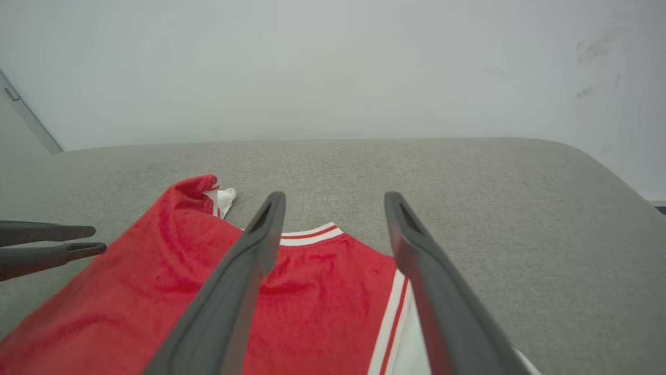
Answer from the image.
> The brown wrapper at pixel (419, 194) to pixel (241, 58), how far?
No brown wrapper in view
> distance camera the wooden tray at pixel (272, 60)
No wooden tray in this image
